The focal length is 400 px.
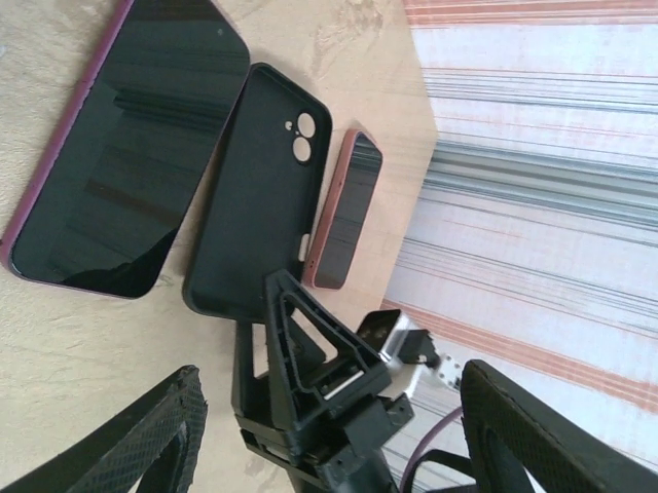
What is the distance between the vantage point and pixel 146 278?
202mm

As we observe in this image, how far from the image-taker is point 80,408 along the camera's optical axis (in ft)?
0.64

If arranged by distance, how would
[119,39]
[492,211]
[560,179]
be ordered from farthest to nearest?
[492,211], [560,179], [119,39]

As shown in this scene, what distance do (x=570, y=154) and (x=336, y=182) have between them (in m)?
0.38

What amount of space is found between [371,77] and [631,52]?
23.7 cm

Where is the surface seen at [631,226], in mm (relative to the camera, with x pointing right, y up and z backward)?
(421, 24, -543)

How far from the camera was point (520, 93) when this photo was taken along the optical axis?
0.47 m

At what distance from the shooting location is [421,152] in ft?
1.83

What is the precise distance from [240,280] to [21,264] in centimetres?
12.3

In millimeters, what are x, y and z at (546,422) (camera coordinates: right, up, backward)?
(35, -28, -63)

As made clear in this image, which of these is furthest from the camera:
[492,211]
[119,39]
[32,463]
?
[492,211]

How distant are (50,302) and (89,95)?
0.09m

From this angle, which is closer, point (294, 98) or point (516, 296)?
point (294, 98)

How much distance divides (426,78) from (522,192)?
241mm

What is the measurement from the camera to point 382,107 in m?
0.41

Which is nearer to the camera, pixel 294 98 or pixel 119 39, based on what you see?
pixel 119 39

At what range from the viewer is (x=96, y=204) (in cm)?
17.1

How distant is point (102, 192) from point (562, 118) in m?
0.51

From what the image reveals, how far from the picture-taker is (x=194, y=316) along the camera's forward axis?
0.25m

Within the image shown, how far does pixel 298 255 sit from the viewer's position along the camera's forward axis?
30.7 cm

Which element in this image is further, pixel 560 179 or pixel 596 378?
pixel 560 179

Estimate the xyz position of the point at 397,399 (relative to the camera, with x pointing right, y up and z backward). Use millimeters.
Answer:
(39, -84, -215)

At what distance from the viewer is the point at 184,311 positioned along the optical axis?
0.24 metres
